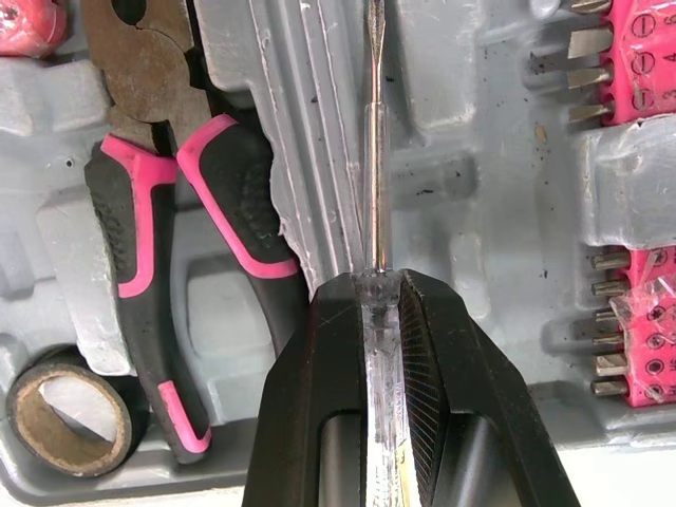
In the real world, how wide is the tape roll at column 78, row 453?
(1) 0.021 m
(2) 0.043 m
(2)
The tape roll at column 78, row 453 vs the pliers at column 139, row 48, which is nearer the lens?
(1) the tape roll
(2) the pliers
(2)
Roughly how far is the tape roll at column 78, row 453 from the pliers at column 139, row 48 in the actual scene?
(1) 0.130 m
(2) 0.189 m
(1)
